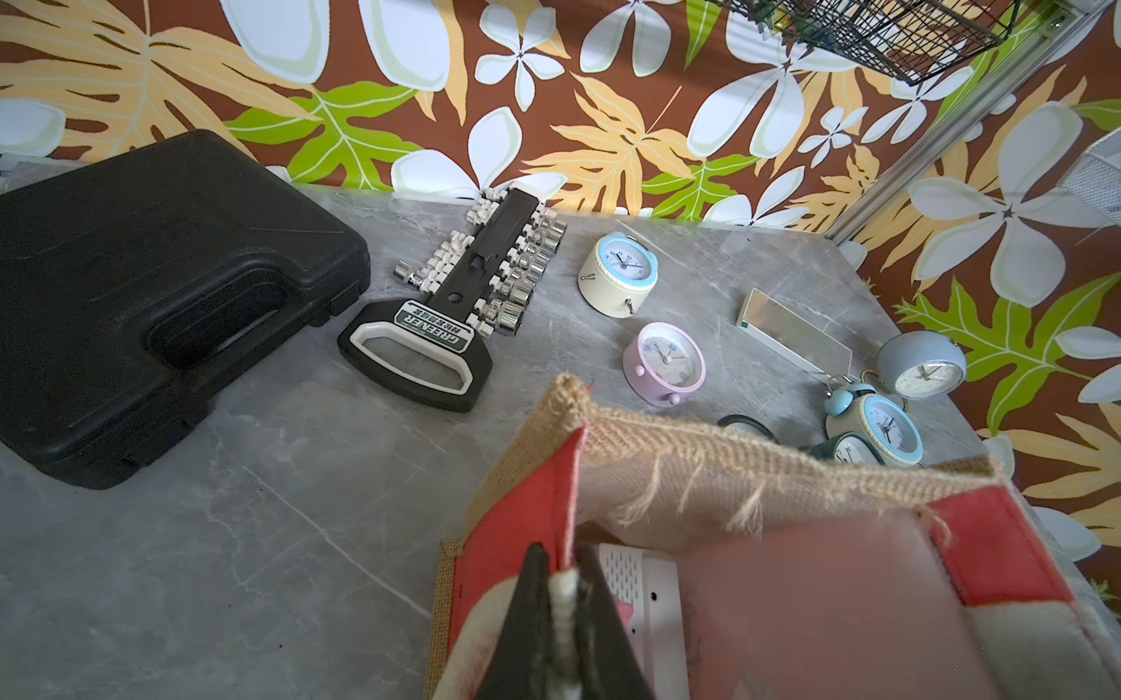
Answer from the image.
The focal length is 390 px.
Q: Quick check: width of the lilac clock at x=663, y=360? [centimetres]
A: 8 centimetres
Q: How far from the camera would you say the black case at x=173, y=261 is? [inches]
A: 11 inches
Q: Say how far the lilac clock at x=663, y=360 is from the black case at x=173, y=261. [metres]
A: 0.42 metres
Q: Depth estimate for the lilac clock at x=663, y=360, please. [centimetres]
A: 43 centimetres
